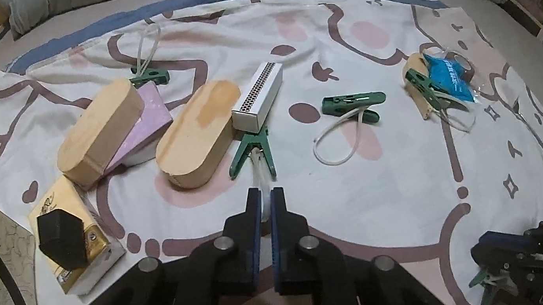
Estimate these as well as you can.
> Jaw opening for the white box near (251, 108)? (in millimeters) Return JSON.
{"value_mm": 23}
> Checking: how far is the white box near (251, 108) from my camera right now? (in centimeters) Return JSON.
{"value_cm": 17}
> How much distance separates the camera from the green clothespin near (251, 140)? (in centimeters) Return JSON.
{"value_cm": 17}
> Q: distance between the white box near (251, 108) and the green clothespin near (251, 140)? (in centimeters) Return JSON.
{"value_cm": 2}
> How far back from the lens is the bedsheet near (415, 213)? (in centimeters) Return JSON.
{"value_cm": 14}
